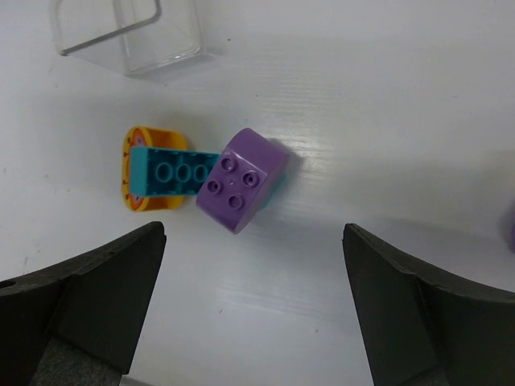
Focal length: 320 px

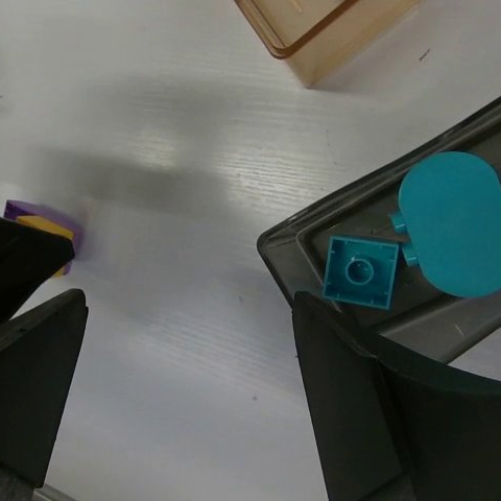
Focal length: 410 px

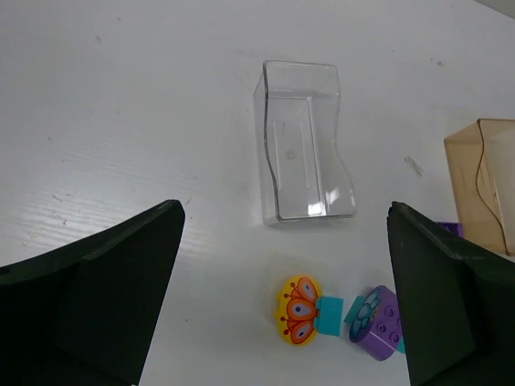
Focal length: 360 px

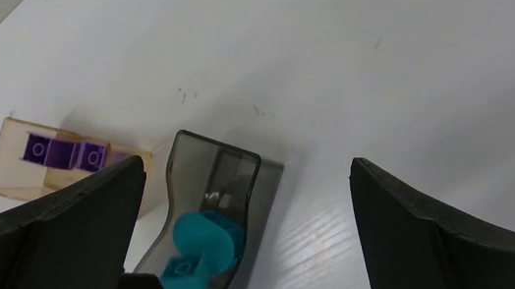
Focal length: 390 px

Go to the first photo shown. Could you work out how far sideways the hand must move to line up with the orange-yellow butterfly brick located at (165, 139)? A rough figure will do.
70 millimetres left
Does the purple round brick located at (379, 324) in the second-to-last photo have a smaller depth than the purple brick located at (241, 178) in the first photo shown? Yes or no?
No
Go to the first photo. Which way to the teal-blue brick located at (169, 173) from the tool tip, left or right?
Left
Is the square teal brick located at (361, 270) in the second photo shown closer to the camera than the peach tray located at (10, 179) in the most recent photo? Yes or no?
Yes
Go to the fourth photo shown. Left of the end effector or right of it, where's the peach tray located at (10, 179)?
Left
